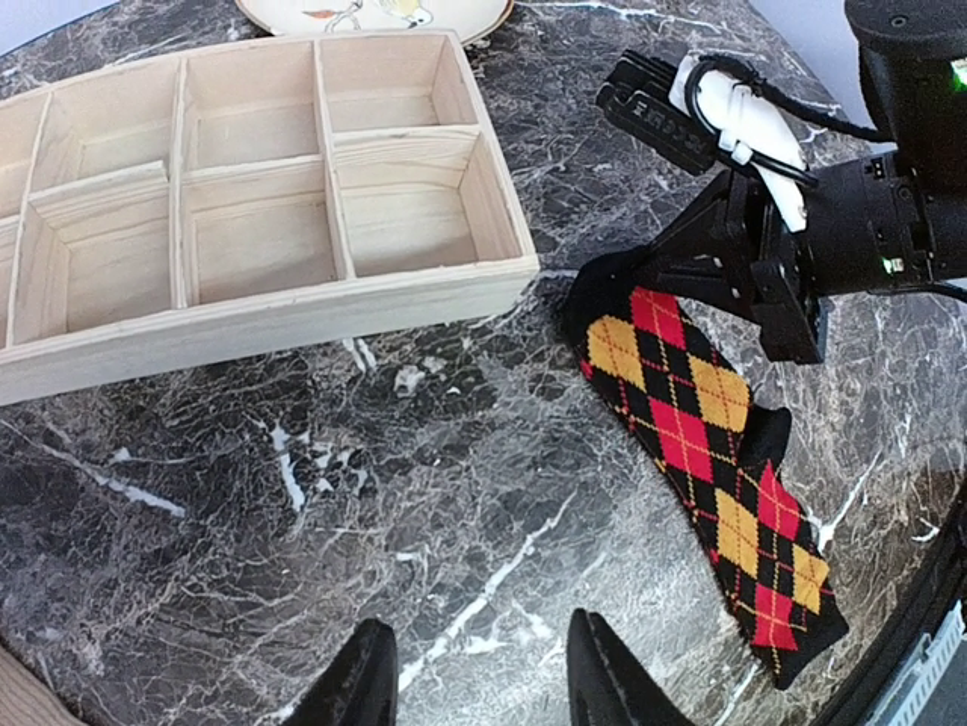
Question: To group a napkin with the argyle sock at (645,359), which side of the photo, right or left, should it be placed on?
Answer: right

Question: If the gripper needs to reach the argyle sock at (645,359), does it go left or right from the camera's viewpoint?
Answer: right

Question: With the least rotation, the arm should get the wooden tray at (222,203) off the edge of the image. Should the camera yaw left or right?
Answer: right

